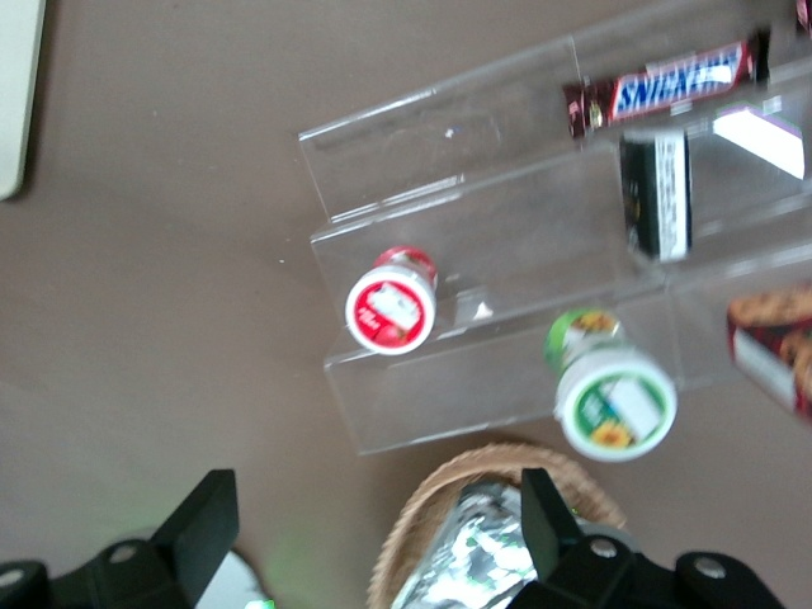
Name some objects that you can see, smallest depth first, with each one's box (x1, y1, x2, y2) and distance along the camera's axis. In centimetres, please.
- green and white container: [546, 308, 678, 462]; 23.8 cm
- red cookie box: [727, 284, 812, 424]; 25.8 cm
- red and white container: [345, 246, 436, 355]; 29.9 cm
- Snickers candy bar: [563, 29, 770, 137]; 36.7 cm
- clear acrylic display stand: [301, 0, 812, 453]; 43.1 cm
- silver foil bag: [392, 482, 537, 609]; 48.8 cm
- round wicker basket: [368, 444, 625, 609]; 52.0 cm

